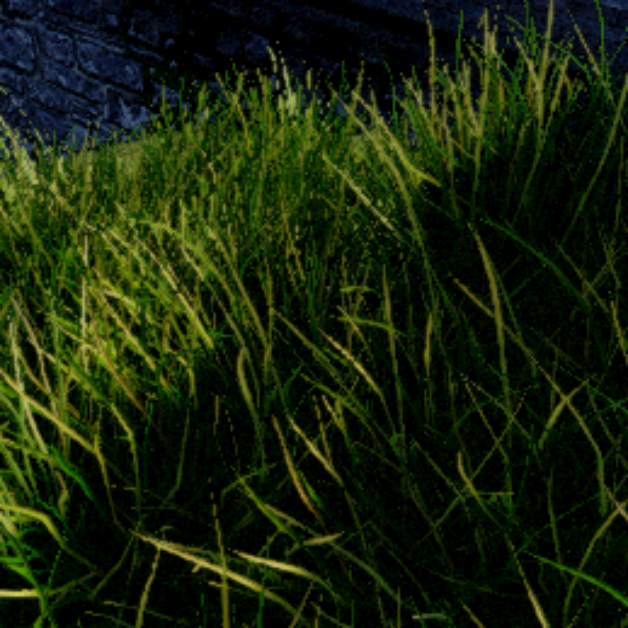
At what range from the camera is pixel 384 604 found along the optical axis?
1874 millimetres

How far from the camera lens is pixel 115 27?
427 inches

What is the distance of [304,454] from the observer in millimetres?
1810

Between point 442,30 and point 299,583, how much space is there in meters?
7.51

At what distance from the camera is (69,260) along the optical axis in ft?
8.05

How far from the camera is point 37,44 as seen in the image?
1166 centimetres

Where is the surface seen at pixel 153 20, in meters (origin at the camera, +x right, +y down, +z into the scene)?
(-2.31, -4.24, 10.49)

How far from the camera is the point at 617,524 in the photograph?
1640 millimetres

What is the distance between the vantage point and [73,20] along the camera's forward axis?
11112mm

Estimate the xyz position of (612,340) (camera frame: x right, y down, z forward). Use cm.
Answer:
(67, 4, 199)

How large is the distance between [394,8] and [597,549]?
309 inches

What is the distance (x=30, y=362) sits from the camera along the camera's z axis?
2.53m

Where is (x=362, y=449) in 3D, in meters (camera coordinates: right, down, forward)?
(0.09, 0.29, 1.85)

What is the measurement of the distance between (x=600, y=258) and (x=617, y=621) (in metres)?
1.05

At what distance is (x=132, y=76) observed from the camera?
36.5 feet
